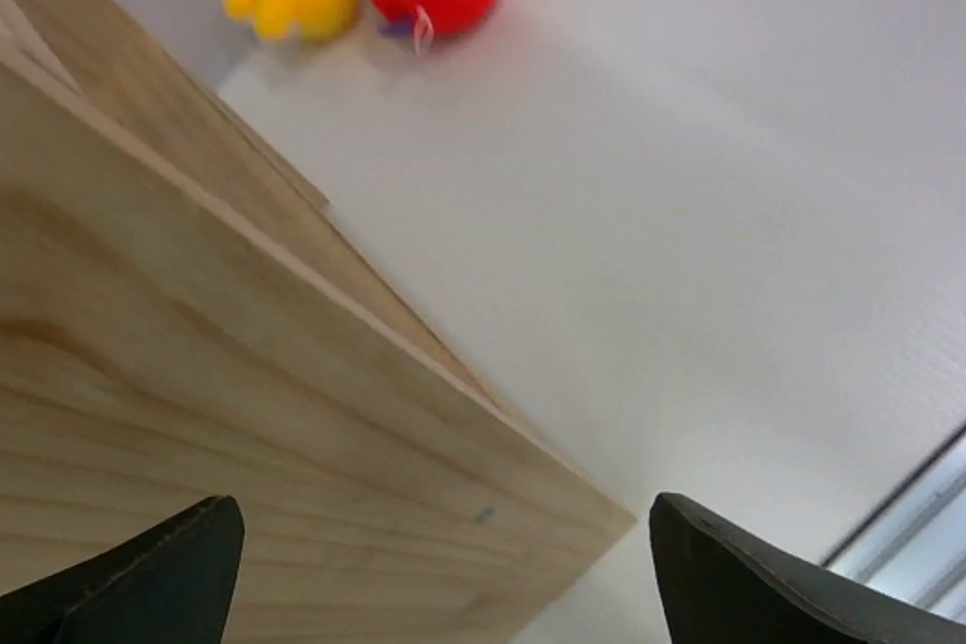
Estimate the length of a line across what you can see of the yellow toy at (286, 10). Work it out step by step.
True size ≈ 12.6 cm
Opposite edges: (225, 10), (356, 10)
Apparent size = 356 − 225 = 131 px
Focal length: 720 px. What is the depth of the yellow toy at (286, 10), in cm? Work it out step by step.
Distance = focal length × true size / apparent size = 720 × 12.6 / 131 = 69.3 cm
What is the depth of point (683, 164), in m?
0.50
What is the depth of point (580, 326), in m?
0.51
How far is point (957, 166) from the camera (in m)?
0.43
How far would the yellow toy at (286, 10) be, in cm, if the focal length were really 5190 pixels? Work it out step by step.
Distance = focal length × true size / apparent size = 5190 × 12.6 / 131 = 499.2 cm
